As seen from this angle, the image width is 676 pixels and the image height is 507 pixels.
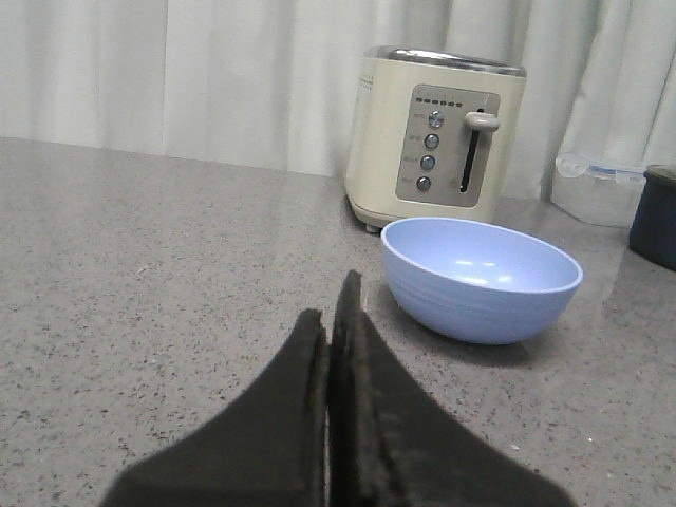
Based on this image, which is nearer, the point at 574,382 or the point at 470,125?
the point at 574,382

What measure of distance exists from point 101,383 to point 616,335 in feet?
1.126

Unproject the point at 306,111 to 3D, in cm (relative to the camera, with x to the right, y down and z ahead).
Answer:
(-4.6, -17.0, 74.3)

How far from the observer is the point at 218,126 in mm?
743

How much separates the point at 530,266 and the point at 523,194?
429mm

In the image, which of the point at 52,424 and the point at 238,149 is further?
the point at 238,149

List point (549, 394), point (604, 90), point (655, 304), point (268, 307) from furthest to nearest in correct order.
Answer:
point (604, 90)
point (655, 304)
point (268, 307)
point (549, 394)

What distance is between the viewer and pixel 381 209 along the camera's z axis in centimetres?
51.2

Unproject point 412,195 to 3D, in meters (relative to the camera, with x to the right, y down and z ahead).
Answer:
(0.072, -0.033, 0.503)

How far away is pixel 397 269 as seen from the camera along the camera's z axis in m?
0.327

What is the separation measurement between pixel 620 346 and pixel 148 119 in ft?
2.108

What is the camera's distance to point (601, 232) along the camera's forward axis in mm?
652

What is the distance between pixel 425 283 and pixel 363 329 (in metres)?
0.213

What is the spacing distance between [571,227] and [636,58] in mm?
279

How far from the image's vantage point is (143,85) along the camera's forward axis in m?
0.721

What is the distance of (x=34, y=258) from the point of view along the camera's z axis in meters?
0.384

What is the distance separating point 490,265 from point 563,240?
241mm

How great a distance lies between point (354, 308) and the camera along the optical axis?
0.374 feet

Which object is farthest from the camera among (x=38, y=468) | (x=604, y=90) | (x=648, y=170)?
(x=604, y=90)

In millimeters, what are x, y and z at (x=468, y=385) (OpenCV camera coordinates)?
(74, 89, 298)

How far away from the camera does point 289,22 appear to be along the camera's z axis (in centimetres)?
70.2

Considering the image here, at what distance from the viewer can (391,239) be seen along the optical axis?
1.234ft
